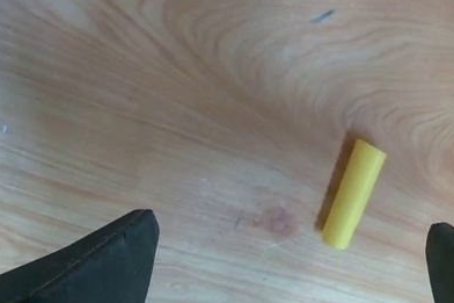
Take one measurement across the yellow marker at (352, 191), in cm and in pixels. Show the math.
Real size ~ 4.0 cm
Opposite edges: (331, 246), (371, 147)
Size in the image = sqrt((371 - 331)**2 + (246 - 147)**2) = 107 px
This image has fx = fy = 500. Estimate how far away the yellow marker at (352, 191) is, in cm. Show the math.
Distance = focal length * real size / size in the image = 500 * 4.0 / 107 = 18.7 cm
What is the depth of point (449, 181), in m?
0.208
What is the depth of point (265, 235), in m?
0.187
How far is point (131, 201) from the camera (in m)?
0.164
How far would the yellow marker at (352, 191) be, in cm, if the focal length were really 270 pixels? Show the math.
Distance = focal length * real size / size in the image = 270 * 4.0 / 107 = 10.1 cm
